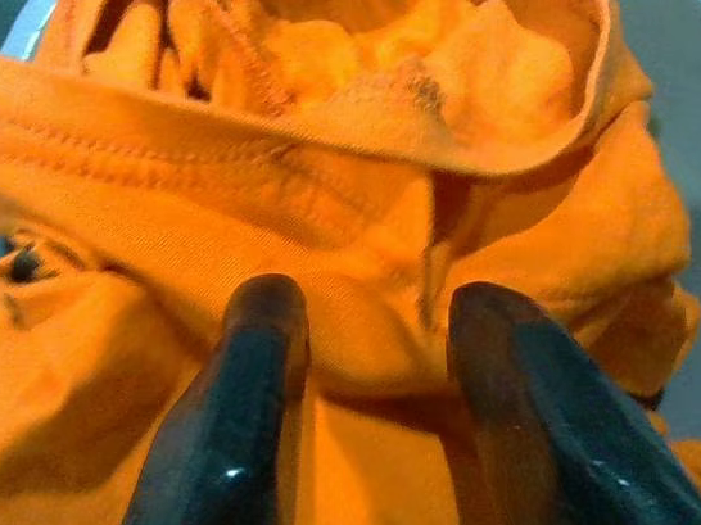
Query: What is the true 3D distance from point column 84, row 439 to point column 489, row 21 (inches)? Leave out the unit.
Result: 5.8
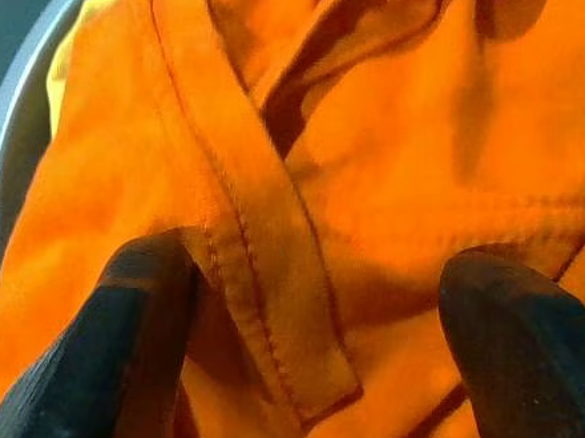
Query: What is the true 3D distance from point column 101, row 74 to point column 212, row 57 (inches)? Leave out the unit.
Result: 1.2
